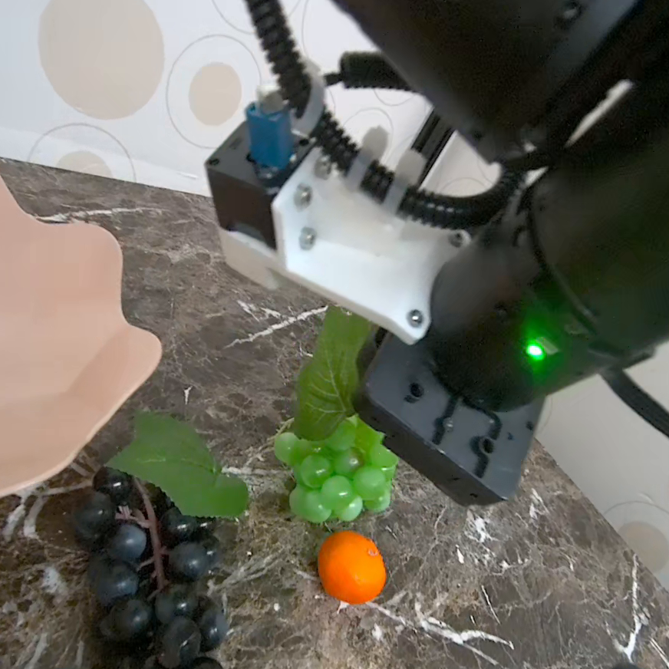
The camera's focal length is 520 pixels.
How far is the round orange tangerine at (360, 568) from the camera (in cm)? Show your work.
Physical size ≈ 4.1 cm
Opposite edges: (318, 568), (386, 568)
Size in the image = 386 − 318 = 68 px
Depth = focal length × physical size / size in the image = 520 × 4.1 / 68 = 31.4 cm
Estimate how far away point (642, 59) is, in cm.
10.3
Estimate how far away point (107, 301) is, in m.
0.313
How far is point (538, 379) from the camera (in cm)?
15.9
